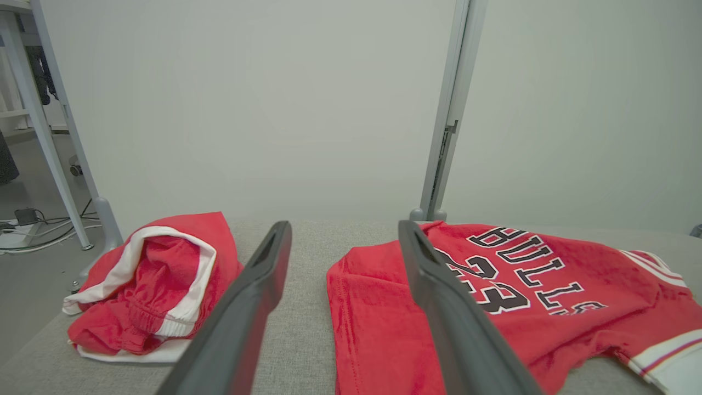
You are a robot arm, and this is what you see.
Prompt: Could you check which is nearer to the camera, the spot at 590,327 or the spot at 106,173? Answer in a sentence.
Response: That's the spot at 590,327.

Prompt: Could you check which is nearer to the camera, the spot at 354,70 or the spot at 429,294? Answer in a sentence.
Response: That's the spot at 429,294.

Prompt: Could you check which is nearer to the camera, the spot at 448,286 or the spot at 320,153? Answer in a sentence.
Response: That's the spot at 448,286.

Prompt: What's the distance to the spot at 391,147 from the camera position? Roughly is fine. Answer in a sentence.
Response: The depth is 74 cm.

Prompt: distance from the spot at 354,70 to the spot at 590,327? Roughly is fine. Tell me briefly.
Response: Roughly 63 cm.

Prompt: Checking: how far is the spot at 448,286 from the spot at 106,173? Roughly is fine. Answer in a sentence.
Response: They're about 97 cm apart.

